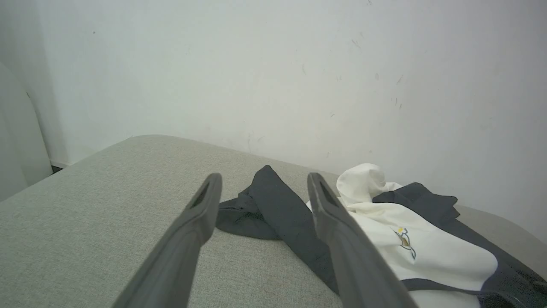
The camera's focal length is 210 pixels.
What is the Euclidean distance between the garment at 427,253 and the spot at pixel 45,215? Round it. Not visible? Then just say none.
50 cm
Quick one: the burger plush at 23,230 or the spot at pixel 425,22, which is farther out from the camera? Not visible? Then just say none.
none
